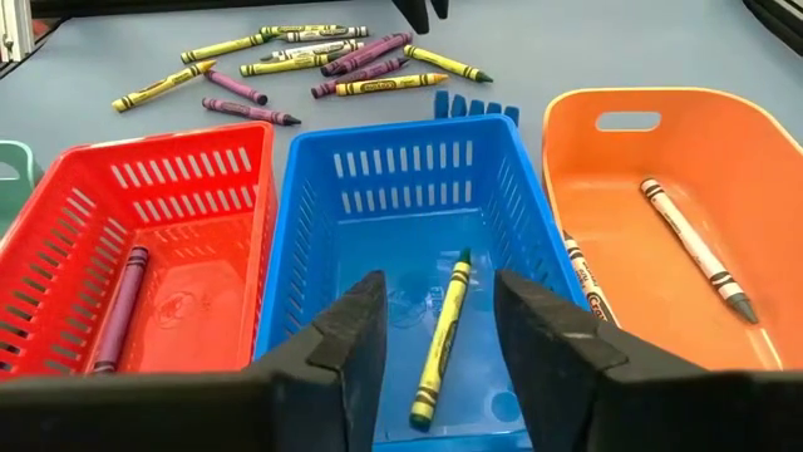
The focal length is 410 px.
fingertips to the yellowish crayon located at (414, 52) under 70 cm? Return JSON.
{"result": true}

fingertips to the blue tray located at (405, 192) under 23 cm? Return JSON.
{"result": true}

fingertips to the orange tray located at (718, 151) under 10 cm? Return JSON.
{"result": false}

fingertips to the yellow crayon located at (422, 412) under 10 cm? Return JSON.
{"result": true}

